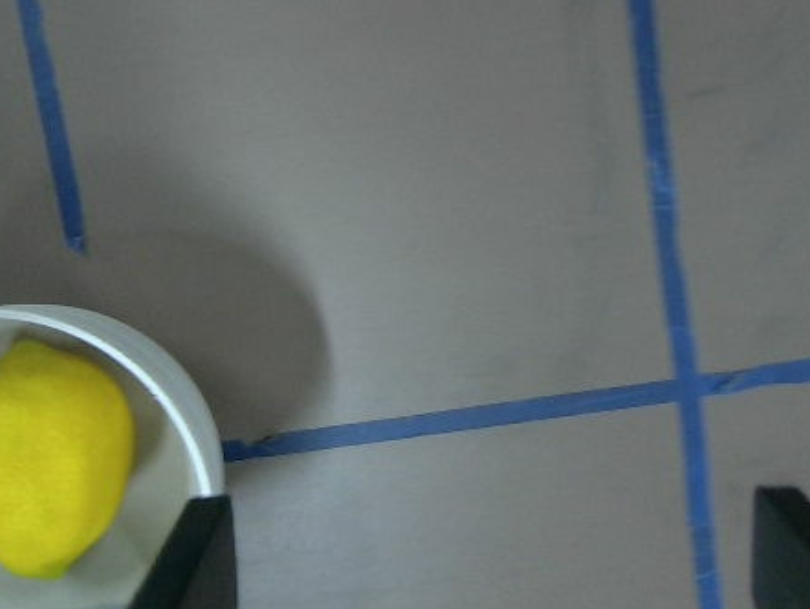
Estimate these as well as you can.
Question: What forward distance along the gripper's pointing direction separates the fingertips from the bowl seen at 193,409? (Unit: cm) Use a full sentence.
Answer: Along the gripper's pointing direction, the bowl seen at 193,409 lies ahead of the fingertips by 14.9 cm.

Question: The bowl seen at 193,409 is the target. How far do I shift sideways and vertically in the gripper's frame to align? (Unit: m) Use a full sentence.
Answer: Aligning the claw with the bowl seen at 193,409 in the tool frame takes 0.097 m left and 0.035 m down.

